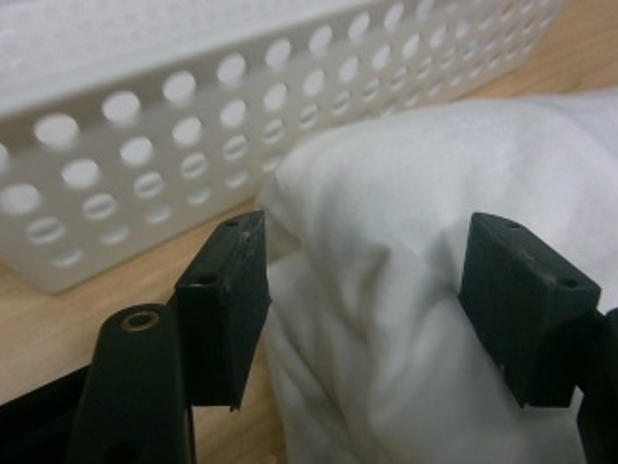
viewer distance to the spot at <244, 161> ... 15cm
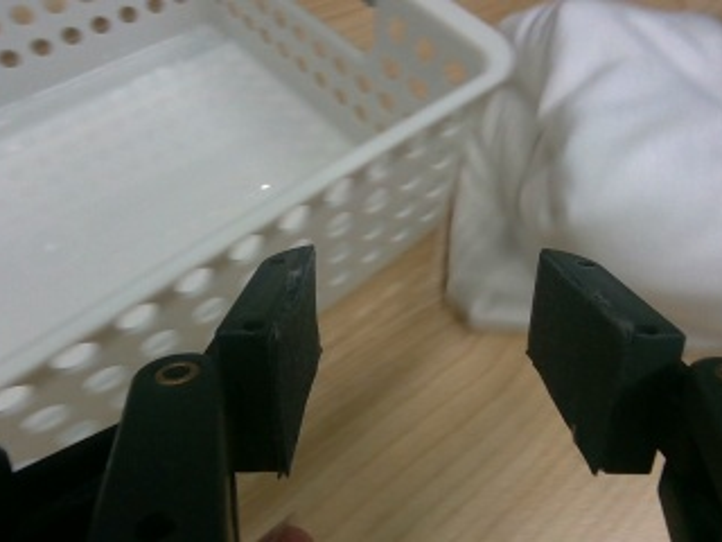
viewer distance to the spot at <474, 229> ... 21cm
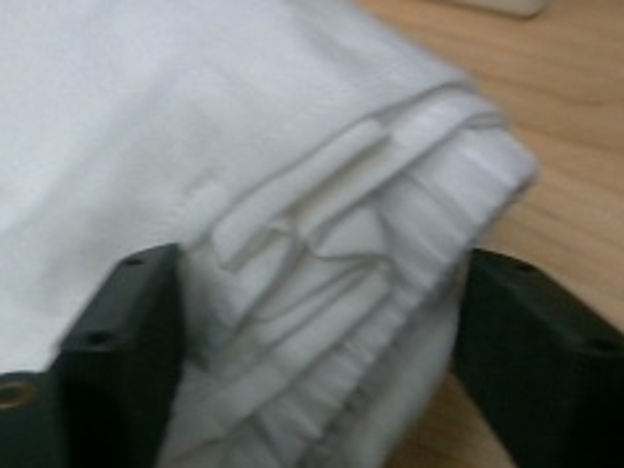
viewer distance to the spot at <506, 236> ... 16cm
